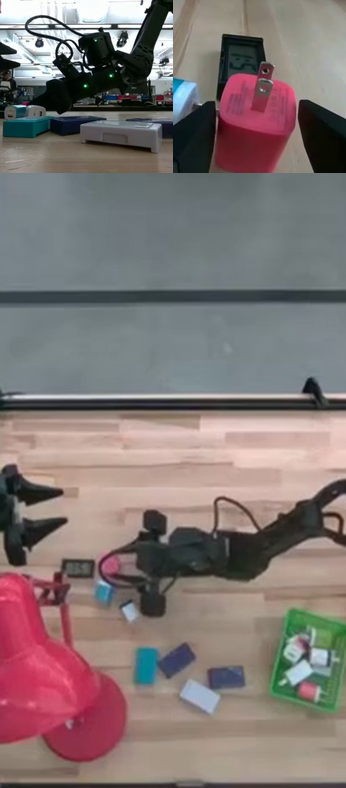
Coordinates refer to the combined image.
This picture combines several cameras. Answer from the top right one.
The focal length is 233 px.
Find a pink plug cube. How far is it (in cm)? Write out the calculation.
Position in the image: (254, 124)
Opposite edges: (218, 115), (294, 123)
Apparent size = √((294 − 218)² + (123 − 115)²) = 76 px
Real size ≈ 3.2 cm
Distance from the camera = focal length × real size ÷ apparent size = 233 × 3.2 ÷ 76 = 9.8 cm
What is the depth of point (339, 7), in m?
0.322
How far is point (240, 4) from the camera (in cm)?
28.2
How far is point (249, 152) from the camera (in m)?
0.103
